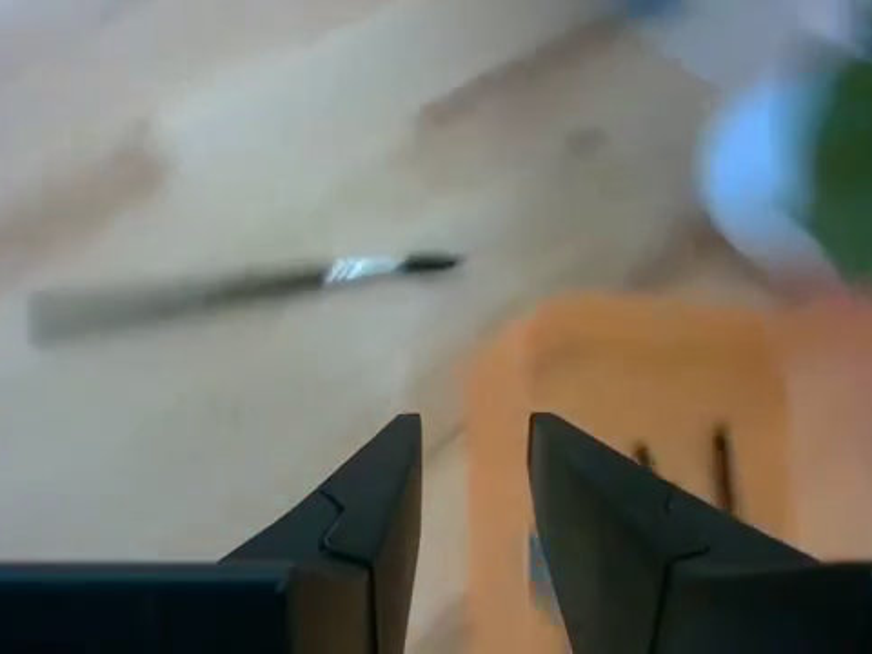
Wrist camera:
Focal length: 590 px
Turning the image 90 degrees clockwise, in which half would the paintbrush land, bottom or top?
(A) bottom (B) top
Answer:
B
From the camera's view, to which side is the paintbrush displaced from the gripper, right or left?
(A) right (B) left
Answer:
B
